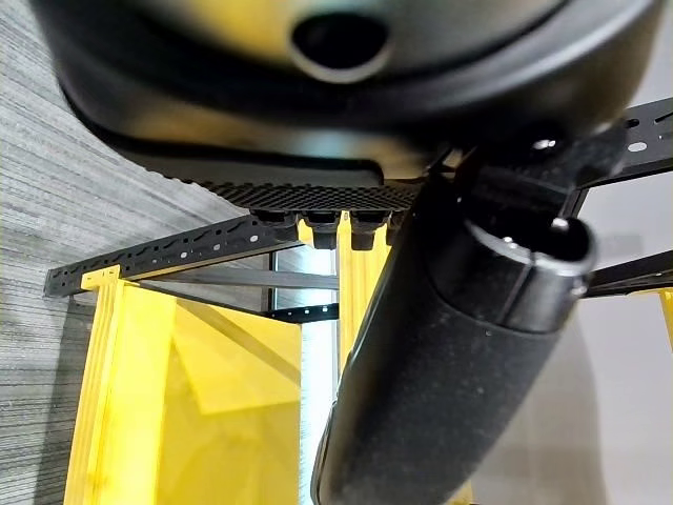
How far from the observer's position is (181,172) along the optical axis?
6.9 centimetres

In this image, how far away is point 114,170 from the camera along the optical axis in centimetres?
64.5

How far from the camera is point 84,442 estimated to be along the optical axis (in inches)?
15.40

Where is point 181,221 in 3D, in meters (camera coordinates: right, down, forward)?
(-0.401, -0.102, 0.751)

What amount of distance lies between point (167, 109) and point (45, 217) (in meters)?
0.705

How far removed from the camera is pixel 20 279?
51.2 cm

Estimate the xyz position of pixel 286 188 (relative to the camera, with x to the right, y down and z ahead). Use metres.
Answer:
(-0.017, -0.020, 0.084)

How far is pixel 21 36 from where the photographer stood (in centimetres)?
54.6

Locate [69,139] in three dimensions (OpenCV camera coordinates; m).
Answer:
(-0.524, -0.233, 0.590)

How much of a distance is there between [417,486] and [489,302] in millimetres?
59

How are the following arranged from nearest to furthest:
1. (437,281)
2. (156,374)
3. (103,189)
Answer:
(437,281), (156,374), (103,189)

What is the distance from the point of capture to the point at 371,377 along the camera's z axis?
0.082 m

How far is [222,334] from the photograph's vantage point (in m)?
0.575

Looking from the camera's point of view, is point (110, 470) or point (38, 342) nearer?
point (110, 470)

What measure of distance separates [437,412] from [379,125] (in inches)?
2.55

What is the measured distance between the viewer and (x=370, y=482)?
9.0 cm

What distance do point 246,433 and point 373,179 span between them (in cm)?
63.6

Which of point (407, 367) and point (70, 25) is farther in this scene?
point (407, 367)

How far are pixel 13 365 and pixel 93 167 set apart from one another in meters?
0.369

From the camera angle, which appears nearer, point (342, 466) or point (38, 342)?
point (342, 466)

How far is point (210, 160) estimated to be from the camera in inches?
2.49

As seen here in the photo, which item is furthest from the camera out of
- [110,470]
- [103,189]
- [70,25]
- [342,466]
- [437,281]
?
[103,189]

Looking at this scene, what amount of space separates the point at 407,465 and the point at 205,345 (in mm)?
537
